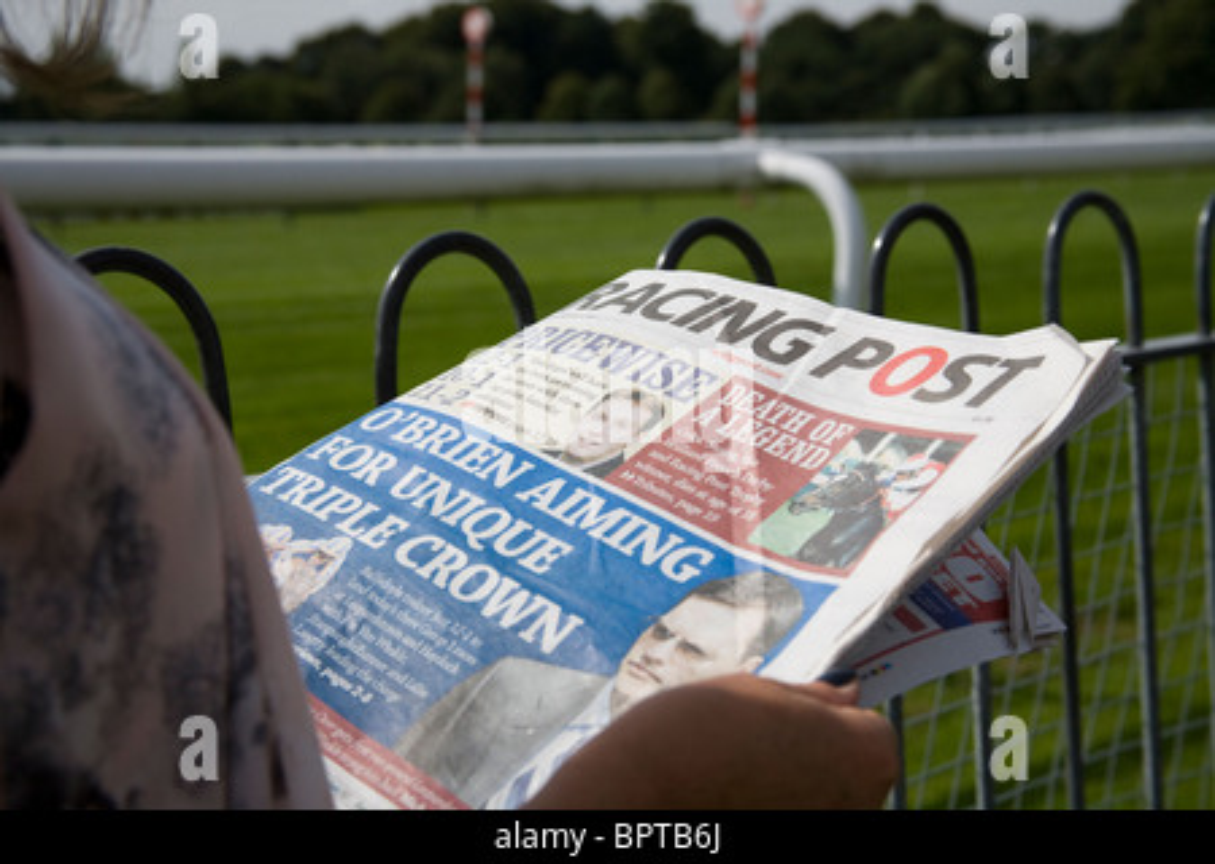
Which one's nearer, the folded newspaper seen at 657,522 or point 39,541?
point 39,541
Calculate the distance from the folded newspaper seen at 657,522 to point 517,417. In centimeters, please. Number only.
9.4
If you measured straight from point 349,554 to point 39,541 with a ruler, what would you get, in centimeters? Number only.
26.7
Find the depth of point 517,417. In centimeters, please. Number only.
93.0
How far from the camera would you say point 349,554 is, in centimeters? Number only.
87.9
